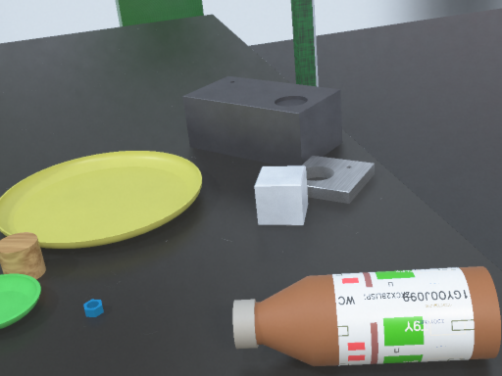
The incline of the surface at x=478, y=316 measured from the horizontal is 58°.
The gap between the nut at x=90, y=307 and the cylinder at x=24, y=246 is 2.9 inches.
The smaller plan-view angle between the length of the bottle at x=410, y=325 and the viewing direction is 85°.
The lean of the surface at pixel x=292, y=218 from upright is 0°.
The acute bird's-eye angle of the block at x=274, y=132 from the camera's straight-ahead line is 51°.
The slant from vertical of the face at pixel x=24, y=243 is 89°.
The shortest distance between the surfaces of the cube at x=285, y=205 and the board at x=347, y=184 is 0.6 inches.
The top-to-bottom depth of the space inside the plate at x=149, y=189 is 0.5 inches.
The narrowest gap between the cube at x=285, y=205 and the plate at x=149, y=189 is 2.5 inches.
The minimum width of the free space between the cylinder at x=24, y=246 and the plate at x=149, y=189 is 0.3 inches.
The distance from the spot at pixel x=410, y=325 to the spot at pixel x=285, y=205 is 8.3 inches.
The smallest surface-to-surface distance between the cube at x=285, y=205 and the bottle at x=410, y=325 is 5.6 inches.
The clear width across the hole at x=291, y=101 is 1.4 inches.
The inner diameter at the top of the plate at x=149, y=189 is 7.8 inches.
